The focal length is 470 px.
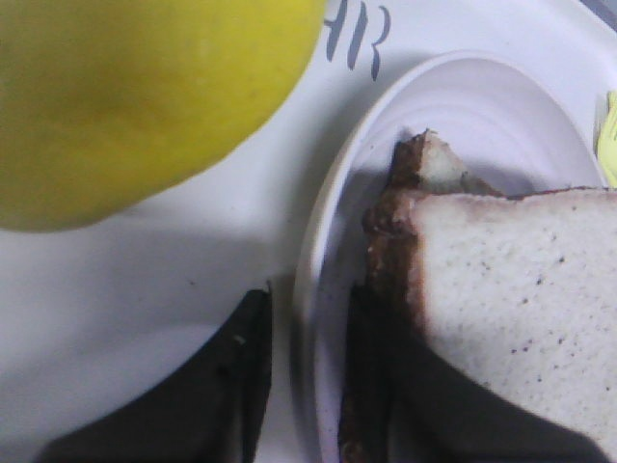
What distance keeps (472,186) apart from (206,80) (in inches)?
4.56

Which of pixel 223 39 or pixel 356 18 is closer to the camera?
pixel 223 39

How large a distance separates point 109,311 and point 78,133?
2.24 inches

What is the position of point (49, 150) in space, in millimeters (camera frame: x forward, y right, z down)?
(69, -38, -9)

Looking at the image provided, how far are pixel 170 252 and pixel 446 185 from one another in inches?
3.52

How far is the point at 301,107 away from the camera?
0.509 ft

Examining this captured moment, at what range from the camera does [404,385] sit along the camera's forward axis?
3.02 inches

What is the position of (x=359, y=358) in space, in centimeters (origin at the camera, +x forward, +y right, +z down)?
(10.9, 1.1, 3.4)

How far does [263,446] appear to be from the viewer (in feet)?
0.434

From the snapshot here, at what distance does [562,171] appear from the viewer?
0.212 meters

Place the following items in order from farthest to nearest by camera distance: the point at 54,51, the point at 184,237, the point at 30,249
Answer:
1. the point at 184,237
2. the point at 30,249
3. the point at 54,51

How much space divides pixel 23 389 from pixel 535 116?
19.7 cm

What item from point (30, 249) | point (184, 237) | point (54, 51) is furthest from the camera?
point (184, 237)

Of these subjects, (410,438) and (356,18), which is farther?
(356,18)

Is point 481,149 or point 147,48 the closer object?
point 147,48

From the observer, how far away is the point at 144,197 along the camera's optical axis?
3.36 inches

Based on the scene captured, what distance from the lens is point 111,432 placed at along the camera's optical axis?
6.1 cm

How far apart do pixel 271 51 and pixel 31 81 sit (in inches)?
1.41

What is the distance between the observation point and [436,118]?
17.5 cm

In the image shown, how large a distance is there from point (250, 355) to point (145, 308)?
0.038 meters

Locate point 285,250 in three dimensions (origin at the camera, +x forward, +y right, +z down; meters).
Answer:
(0.145, -0.007, 0.012)

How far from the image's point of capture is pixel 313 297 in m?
0.114

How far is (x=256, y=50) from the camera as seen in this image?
0.251 feet
